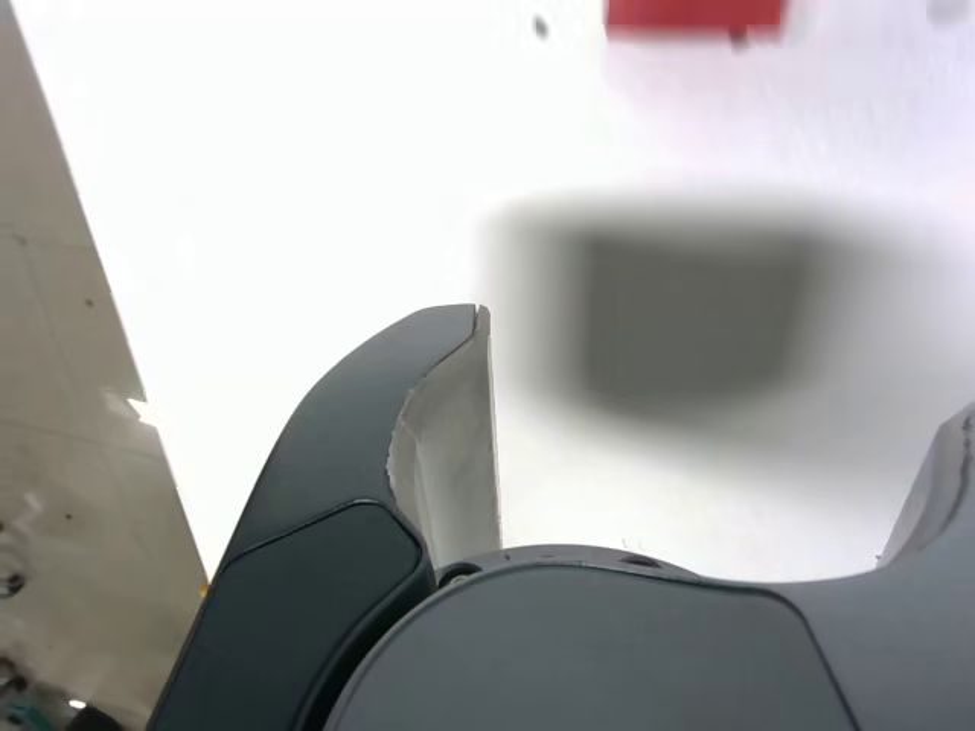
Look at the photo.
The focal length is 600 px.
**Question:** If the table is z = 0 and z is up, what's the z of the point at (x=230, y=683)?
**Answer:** 0.181 m

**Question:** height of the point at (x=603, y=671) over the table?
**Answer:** 0.175 m

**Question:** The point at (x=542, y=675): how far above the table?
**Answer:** 0.176 m

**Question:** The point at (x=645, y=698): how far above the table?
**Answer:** 0.177 m

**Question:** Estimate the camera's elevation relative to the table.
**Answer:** 0.205 m

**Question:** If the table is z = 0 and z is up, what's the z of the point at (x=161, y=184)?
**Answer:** 0.000 m

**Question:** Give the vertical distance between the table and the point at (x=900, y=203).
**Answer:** 0.000 m

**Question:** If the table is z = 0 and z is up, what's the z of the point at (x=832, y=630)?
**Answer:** 0.167 m

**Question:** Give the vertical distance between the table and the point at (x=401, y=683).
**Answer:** 0.179 m

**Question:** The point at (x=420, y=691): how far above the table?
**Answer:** 0.180 m

